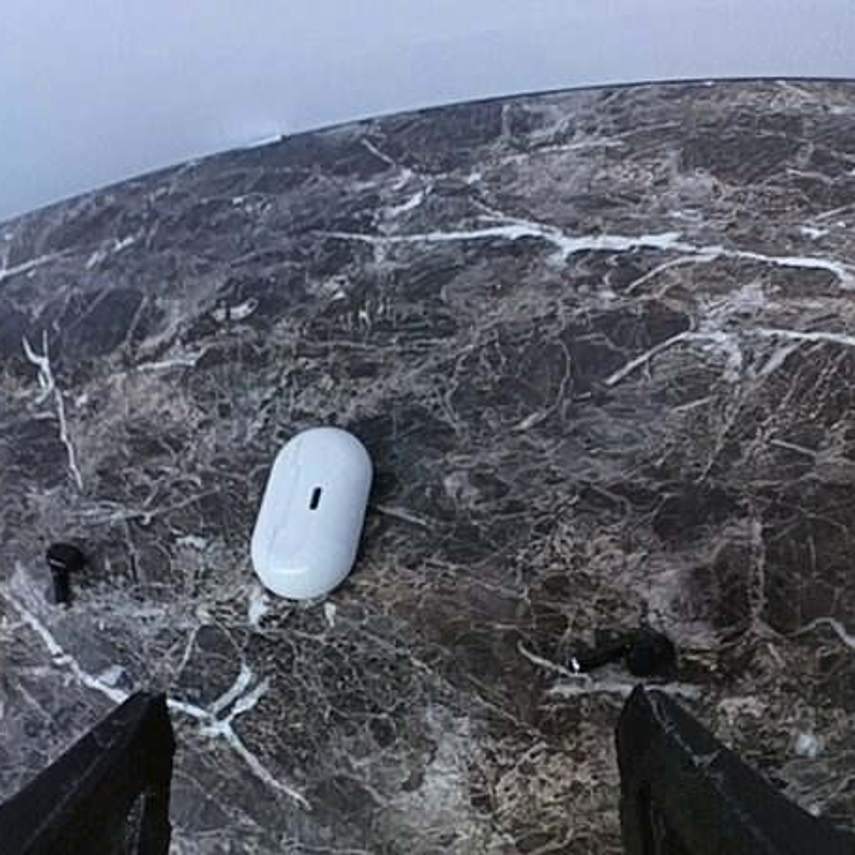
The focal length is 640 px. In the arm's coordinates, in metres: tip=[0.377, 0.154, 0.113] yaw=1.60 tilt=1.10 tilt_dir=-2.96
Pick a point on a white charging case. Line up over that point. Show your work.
White charging case: at (317, 490)
Going straight down, the gripper lands at: (496, 767)
Offset right in the picture ≈ -0.053 m
Offset up in the picture ≈ 0.097 m
Picture right, in the arm's axes = (cos(yaw), sin(yaw)) = (cos(1.60), sin(1.60)) = (-0.029, 1.000)
Picture up, in the arm's axes = (-sin(yaw), cos(yaw)) = (-1.000, -0.029)
Move = offset right × picture right + offset up × picture up = -0.053 × (-0.029, 1.000) + 0.097 × (-1.000, -0.029) = (-0.095, -0.056) m
New position = tip + move = (0.377, 0.154) + (-0.095, -0.056) = (0.282, 0.098) m
Distance to move = √((-0.095)² + (-0.056)²) = 0.110 m
Lined up already (within 0.02 m)? 0.110 ≥ 0.02, so no
